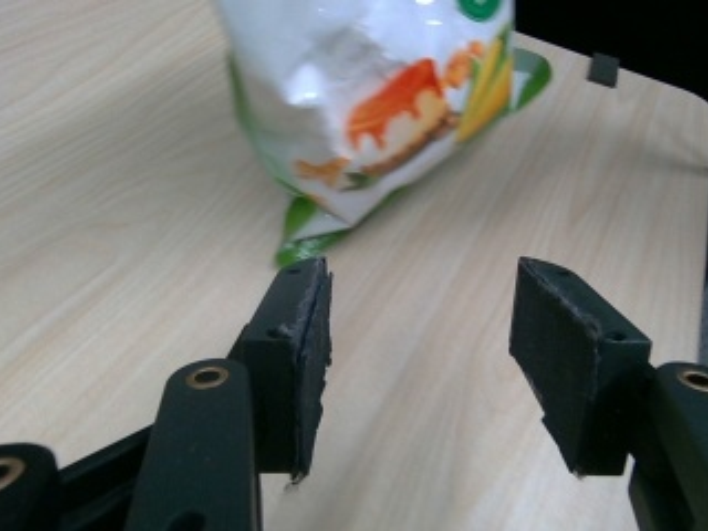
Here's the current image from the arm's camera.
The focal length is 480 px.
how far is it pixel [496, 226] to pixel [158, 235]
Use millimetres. 156
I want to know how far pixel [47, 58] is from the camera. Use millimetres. 294
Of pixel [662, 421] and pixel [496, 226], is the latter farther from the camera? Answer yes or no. Yes
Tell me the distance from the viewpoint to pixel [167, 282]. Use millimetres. 198
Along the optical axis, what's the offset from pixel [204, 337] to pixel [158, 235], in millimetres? 30
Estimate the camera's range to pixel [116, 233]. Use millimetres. 212
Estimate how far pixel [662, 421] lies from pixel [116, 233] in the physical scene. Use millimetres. 210
